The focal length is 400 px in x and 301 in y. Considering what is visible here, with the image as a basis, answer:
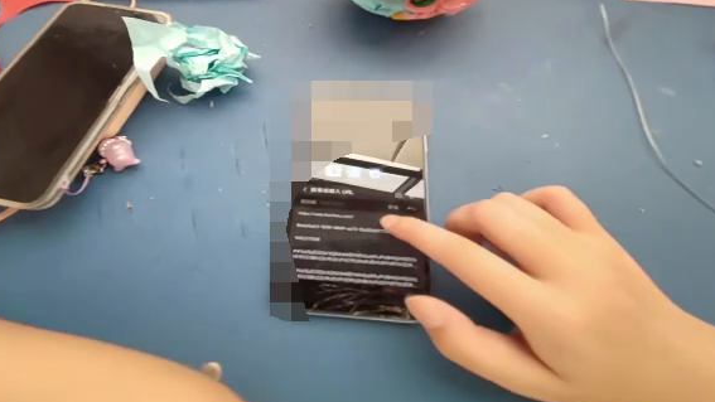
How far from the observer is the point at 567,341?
0.565 ft

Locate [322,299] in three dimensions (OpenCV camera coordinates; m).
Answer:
(-0.018, 0.058, 0.214)

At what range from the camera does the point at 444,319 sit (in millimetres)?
179

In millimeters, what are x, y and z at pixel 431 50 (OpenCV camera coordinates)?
(55, -142, 268)

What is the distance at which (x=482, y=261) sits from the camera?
0.588 ft

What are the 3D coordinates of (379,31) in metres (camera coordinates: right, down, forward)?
(0.019, -0.166, 0.269)

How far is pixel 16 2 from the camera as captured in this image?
0.247 meters

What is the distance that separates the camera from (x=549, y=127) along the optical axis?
0.845 ft

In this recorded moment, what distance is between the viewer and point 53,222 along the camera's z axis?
21.9 cm

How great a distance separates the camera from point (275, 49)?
25.7cm

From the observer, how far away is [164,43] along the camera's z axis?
0.200 metres

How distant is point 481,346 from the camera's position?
182 millimetres
